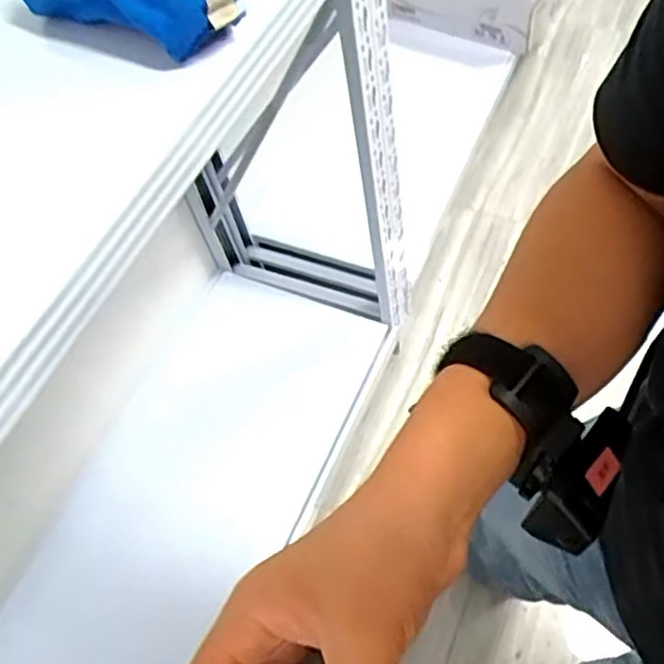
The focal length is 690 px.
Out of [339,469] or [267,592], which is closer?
[267,592]

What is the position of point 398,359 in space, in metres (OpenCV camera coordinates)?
(0.141, 0.057, 1.455)

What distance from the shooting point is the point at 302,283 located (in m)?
1.460

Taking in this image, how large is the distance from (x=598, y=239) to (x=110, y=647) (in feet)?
4.393

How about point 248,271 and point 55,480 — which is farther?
point 248,271

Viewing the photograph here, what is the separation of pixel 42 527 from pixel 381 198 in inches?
33.18

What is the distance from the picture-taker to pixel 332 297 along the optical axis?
1.412m

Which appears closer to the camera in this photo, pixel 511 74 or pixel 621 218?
pixel 621 218

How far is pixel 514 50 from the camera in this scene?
175.5cm

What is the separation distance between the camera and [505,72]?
70.23 inches

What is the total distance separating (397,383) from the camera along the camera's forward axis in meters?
1.458

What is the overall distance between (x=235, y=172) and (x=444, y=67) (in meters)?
0.766

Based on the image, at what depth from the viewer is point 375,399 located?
1411mm

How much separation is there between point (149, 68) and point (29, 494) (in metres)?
0.889

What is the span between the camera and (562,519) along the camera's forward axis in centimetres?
29.8

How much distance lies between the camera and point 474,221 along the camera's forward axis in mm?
1629

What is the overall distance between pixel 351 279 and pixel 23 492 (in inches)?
28.17

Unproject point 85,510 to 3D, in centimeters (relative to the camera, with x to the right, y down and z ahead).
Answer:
(-45.6, 33.2, 134.3)

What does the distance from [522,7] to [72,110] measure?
1.337 meters

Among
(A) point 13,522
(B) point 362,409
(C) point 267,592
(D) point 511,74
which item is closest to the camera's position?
(C) point 267,592

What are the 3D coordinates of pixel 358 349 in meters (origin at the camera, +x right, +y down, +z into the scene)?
(0.059, 0.038, 1.486)

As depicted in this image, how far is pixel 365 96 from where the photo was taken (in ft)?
3.049

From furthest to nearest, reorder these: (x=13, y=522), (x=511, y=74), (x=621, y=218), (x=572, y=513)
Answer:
(x=511, y=74) → (x=13, y=522) → (x=621, y=218) → (x=572, y=513)
